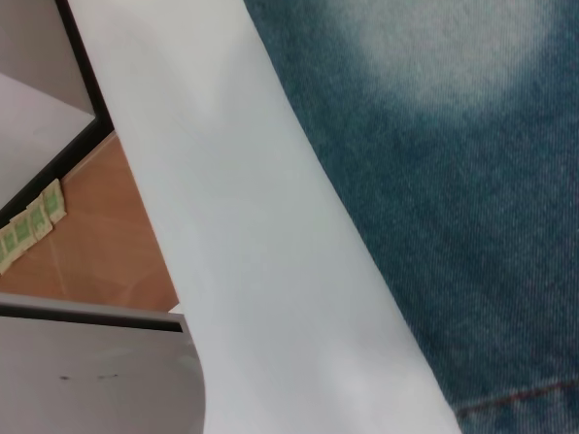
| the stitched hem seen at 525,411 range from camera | 21 centimetres |
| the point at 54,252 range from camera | 145 centimetres |
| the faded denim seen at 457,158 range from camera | 24 centimetres |
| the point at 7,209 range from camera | 156 centimetres |
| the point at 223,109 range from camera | 30 centimetres |
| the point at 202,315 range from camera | 28 centimetres |
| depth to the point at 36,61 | 138 centimetres |
